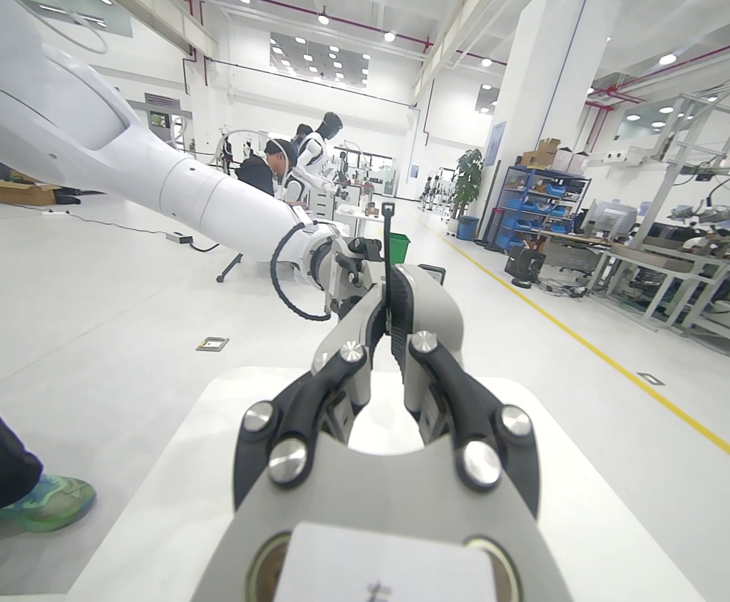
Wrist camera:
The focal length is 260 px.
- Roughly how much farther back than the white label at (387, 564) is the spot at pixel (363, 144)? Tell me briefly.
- Roughly 6.27 m farther from the camera.
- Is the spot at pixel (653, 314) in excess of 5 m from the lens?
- no
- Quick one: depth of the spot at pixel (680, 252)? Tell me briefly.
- Close to 2.79 m.
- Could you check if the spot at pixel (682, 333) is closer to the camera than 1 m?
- no
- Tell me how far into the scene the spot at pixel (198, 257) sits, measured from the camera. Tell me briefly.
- It's 2.45 m away.
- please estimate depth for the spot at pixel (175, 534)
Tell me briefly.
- It's roughly 0.24 m from the lens.
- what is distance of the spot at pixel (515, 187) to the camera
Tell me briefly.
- The spot at pixel (515, 187) sits about 4.45 m away.
